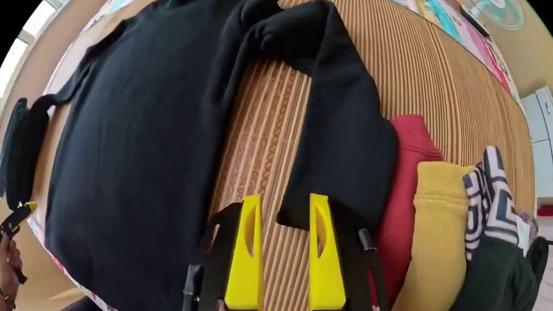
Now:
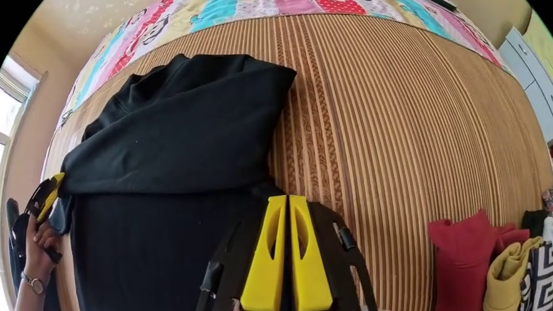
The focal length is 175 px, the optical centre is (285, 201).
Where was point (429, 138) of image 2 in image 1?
[389, 74]
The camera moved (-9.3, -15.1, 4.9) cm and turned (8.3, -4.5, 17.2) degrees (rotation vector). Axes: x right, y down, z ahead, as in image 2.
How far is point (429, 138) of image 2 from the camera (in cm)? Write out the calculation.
In image 1: (389, 74)
Lens distortion: too large to triangulate
Estimated depth ≈ 22.1 cm
